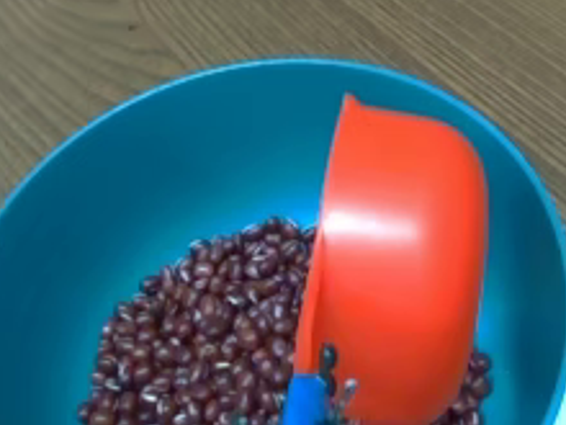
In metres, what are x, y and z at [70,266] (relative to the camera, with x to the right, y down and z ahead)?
(-0.068, 0.017, 0.275)

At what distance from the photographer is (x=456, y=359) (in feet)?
0.476

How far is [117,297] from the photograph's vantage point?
292 mm

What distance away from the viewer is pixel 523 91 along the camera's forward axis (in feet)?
1.253

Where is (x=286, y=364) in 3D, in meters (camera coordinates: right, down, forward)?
(0.002, 0.046, 0.256)

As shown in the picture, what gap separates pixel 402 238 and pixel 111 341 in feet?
0.558

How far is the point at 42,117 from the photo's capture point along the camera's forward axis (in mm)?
426

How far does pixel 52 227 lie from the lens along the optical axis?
0.876 feet

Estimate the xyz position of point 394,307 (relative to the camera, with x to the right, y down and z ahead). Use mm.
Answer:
(18, 15, 137)

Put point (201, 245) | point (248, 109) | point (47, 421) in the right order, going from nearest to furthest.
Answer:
point (47, 421) < point (248, 109) < point (201, 245)

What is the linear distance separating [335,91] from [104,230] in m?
0.090

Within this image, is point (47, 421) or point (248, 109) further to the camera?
point (248, 109)

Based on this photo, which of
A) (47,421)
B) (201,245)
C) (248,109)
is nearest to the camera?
(47,421)

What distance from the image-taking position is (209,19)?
450mm

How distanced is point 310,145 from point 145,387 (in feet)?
0.314

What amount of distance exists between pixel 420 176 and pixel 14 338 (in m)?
0.157

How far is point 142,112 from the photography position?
10.71 inches

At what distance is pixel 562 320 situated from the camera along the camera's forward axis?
20.1cm

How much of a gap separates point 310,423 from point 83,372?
0.664ft

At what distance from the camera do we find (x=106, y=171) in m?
0.276
